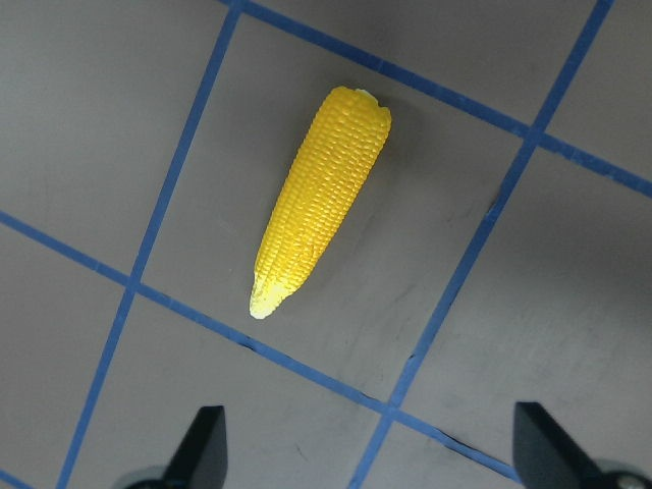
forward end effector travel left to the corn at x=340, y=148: 164 millimeters
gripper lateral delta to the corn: left by 5 millimeters
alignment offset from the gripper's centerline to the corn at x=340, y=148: left by 5 millimeters, then up by 106 millimeters
